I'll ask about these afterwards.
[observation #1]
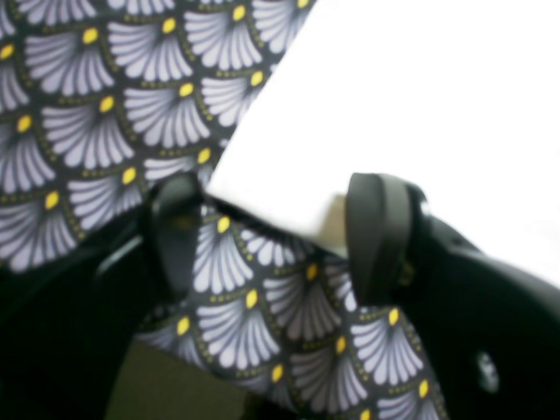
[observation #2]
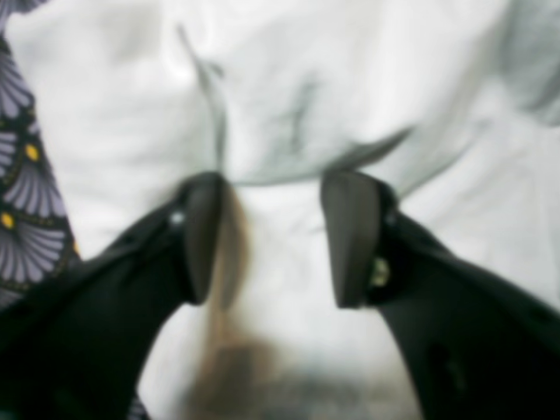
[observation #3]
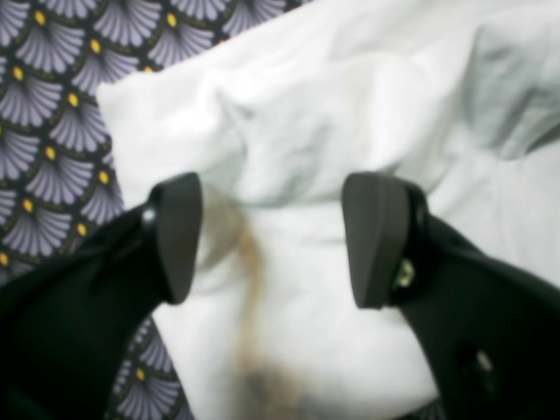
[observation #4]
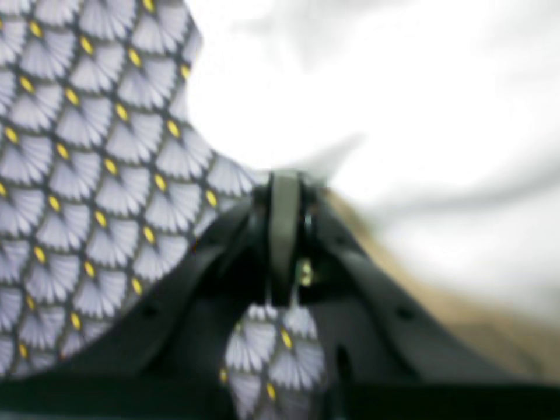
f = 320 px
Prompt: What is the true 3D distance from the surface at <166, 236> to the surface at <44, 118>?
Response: approx. 9.0 centimeters

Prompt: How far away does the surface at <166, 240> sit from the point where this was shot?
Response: approx. 15.9 centimeters

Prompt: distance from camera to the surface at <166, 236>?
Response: approx. 15.9 centimeters

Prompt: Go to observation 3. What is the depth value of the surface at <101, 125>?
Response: approx. 15.2 centimeters

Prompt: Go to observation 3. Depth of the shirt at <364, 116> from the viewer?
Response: approx. 11.7 centimeters

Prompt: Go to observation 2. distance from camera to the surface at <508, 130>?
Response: approx. 10.9 centimeters

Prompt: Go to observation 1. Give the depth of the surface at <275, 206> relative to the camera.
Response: approx. 12.0 centimeters

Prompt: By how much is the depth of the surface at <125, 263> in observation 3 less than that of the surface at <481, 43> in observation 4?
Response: 6.0 centimeters

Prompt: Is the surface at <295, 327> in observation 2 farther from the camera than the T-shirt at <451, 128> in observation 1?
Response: nope

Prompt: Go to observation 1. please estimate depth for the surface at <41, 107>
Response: approx. 11.1 centimeters

